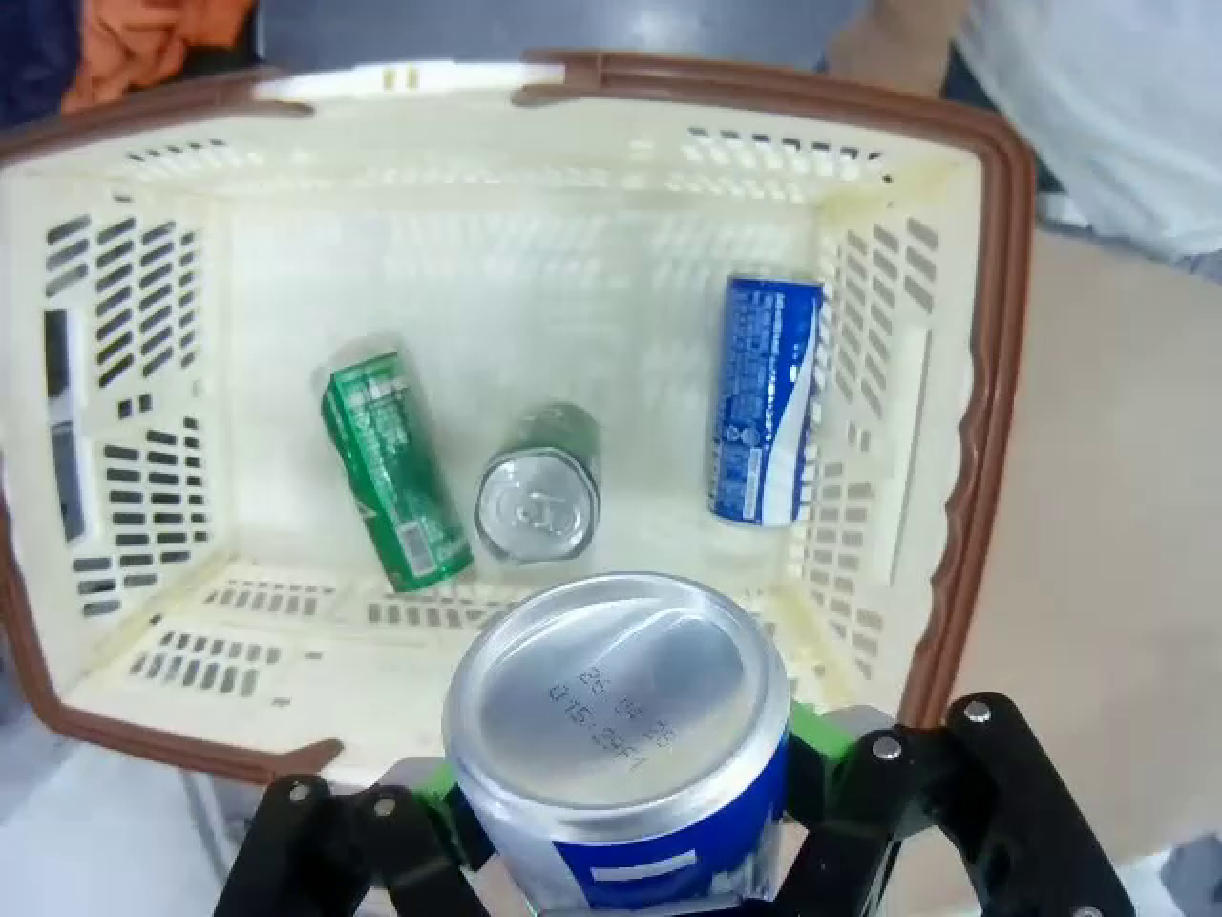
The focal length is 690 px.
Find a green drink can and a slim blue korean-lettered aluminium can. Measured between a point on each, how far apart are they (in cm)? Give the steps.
Green drink can: pixel (537, 505), depth ≈ 27.9 cm
Slim blue korean-lettered aluminium can: pixel (770, 329), depth ≈ 33.9 cm
Gap in the image plane ≈ 13.9 cm
Depth gap = 33.9 − 27.9 = 6.0 cm
Distance = √(gap in the image plane² + depth gap²) = √(13.9² + 6.0²) = 15.1 cm
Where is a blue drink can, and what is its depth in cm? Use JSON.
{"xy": [617, 711], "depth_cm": 9.9}
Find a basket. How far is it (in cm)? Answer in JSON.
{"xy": [545, 218], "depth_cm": 37.3}
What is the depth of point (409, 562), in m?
0.369
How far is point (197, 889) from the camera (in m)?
1.168
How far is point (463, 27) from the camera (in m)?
0.895
